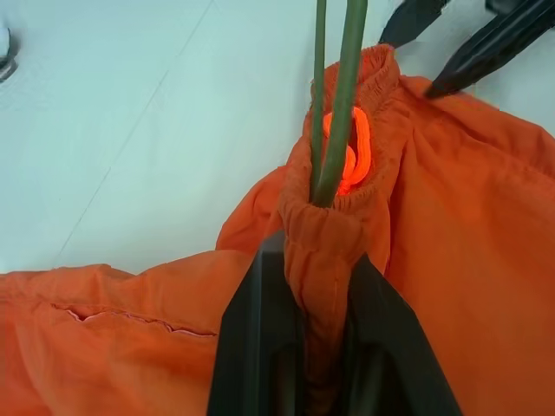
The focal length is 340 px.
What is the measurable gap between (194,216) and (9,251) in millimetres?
158

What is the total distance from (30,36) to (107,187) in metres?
0.295

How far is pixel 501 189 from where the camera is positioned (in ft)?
0.590

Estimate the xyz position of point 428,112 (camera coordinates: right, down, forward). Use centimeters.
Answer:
(9.3, -6.0, 21.0)

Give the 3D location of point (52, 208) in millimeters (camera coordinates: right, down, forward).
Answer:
(-187, 0, 281)

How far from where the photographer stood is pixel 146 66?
0.346 m

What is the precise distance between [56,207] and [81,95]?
13.2 cm

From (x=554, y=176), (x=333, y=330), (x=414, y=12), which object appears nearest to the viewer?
(x=333, y=330)

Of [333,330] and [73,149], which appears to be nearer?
[333,330]

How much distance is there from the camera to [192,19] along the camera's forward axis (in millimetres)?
370

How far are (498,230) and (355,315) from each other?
0.495ft

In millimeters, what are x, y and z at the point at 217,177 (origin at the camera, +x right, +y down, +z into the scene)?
(-46, -24, 260)

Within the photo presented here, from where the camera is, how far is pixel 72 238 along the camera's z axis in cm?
26.1

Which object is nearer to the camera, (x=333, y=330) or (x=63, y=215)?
(x=333, y=330)

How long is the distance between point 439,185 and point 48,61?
0.433 m

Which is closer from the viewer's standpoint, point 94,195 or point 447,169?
point 447,169

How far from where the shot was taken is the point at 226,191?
0.252m

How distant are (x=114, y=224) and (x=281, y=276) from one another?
0.233m

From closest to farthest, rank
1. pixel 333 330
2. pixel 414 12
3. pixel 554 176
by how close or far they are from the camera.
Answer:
pixel 333 330
pixel 554 176
pixel 414 12

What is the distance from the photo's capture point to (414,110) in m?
0.209

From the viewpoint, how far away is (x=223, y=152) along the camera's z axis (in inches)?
10.67

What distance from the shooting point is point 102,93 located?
0.340m

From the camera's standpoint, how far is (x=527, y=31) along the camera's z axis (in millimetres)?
182
